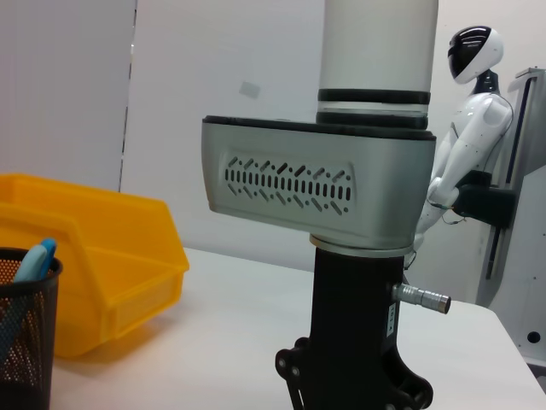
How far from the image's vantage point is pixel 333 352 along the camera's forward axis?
0.266 m

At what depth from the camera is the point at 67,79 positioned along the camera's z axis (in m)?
0.689

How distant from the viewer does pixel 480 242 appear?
207.8 centimetres

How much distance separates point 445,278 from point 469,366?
5.926ft

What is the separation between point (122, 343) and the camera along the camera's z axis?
1.552 feet

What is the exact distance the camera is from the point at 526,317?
6.019ft

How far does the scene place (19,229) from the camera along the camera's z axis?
1.358 ft

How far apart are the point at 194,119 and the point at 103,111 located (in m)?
0.137

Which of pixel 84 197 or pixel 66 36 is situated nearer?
pixel 84 197

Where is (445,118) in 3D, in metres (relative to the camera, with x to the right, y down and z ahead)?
(0.769, -0.384, 2.253)

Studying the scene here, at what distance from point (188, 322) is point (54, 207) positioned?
18.7 cm

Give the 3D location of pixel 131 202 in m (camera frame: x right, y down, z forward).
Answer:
(-0.137, -0.005, 0.528)

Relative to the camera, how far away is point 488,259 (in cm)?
195.5

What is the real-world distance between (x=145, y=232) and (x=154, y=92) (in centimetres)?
37.4

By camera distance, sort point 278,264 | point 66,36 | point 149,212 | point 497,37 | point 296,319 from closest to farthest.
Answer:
point 149,212 < point 296,319 < point 66,36 < point 278,264 < point 497,37

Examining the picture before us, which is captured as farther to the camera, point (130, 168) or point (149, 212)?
point (130, 168)

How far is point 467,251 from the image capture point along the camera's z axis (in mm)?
2185

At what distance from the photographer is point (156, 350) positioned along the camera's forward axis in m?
0.469

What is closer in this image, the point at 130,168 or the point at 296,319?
the point at 296,319

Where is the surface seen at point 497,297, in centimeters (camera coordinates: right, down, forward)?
(81.9, 32.1, 186.2)

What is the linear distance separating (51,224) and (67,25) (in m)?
0.378

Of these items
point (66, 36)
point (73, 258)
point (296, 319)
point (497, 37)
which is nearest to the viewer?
point (73, 258)

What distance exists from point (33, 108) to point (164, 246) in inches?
10.41
